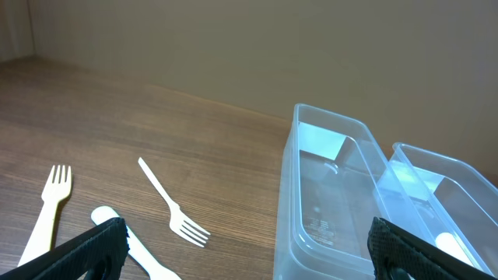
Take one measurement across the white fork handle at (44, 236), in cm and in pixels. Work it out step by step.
Actual size ≈ 2.2 cm
Opposite edges: (32, 231), (52, 240)
Apparent size = √((52 − 32)² + (240 − 231)²) = 22 px
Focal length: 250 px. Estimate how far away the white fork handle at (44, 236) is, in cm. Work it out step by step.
Depth = focal length × actual size / apparent size = 250 × 2.2 / 22 = 25.0 cm
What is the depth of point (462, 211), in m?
0.393
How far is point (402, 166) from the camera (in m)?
0.416
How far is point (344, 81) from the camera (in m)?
0.576
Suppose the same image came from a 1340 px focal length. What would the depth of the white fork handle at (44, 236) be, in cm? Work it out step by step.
Depth = focal length × actual size / apparent size = 1340 × 2.2 / 22 = 134.0 cm
